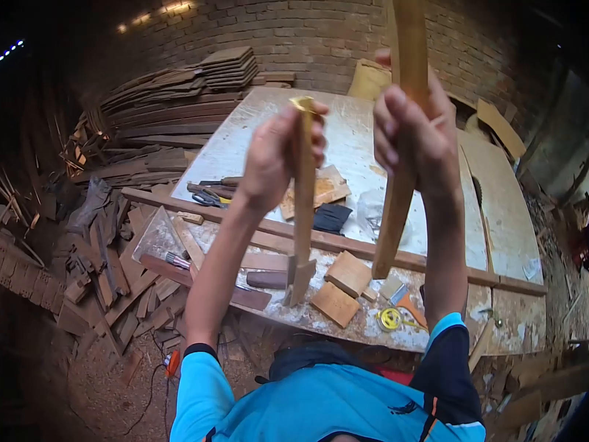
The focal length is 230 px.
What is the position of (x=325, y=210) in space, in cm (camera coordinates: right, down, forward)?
(9.1, -3.1, 66.6)

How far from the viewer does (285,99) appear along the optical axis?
1.155m

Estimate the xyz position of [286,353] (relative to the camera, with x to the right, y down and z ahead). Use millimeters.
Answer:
(-12, 278, 417)

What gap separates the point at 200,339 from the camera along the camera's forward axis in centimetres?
25.6

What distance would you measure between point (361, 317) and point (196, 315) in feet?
1.476

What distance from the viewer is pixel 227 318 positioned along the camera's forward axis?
48.05 inches

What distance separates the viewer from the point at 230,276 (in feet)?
0.863

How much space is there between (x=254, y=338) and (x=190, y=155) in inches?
64.72

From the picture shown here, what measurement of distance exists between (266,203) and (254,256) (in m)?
0.451

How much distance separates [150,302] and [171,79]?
2.219m

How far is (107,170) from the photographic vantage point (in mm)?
2146

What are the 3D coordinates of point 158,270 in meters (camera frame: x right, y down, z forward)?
(-0.444, 0.161, 0.635)

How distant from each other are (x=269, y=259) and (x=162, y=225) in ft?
1.407

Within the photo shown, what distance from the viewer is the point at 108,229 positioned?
1.397 metres

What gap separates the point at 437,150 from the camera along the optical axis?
0.126 m

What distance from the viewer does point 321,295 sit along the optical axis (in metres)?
0.561

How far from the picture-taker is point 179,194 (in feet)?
2.605
